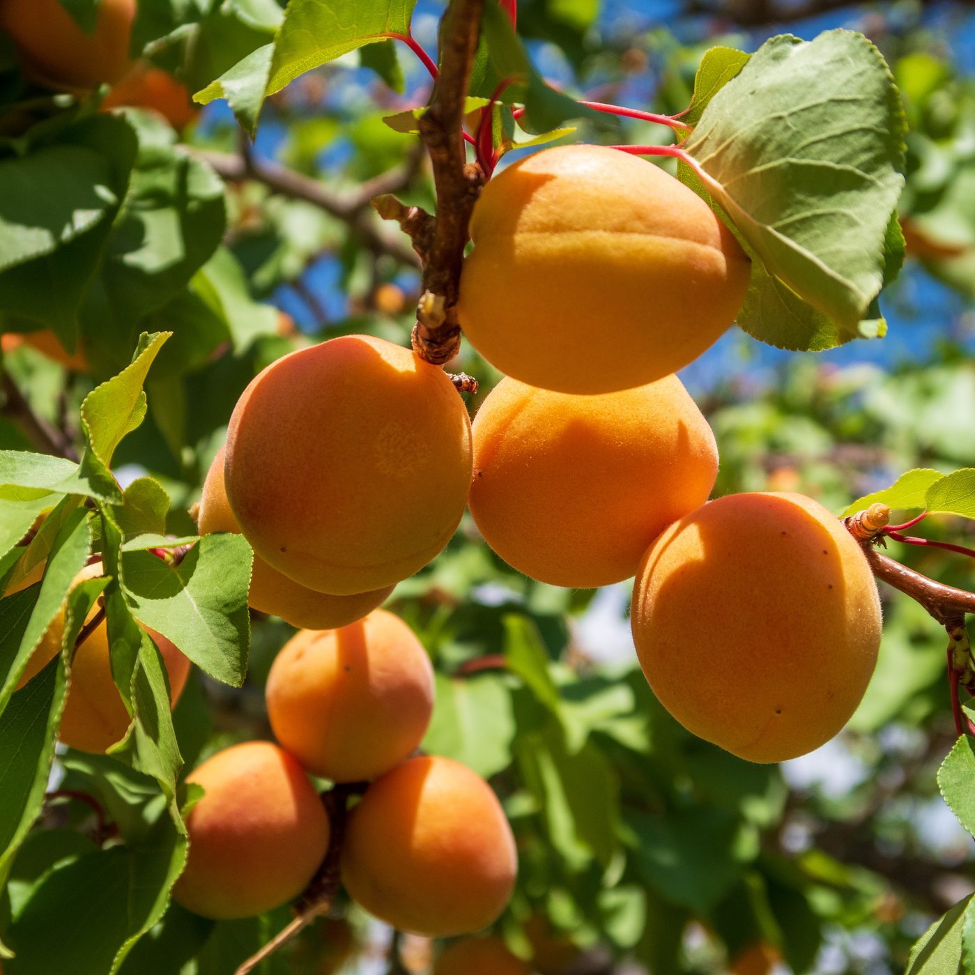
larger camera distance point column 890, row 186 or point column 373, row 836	Point column 373, row 836
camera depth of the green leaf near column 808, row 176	27 centimetres
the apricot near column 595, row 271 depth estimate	26 centimetres
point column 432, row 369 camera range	29 centimetres
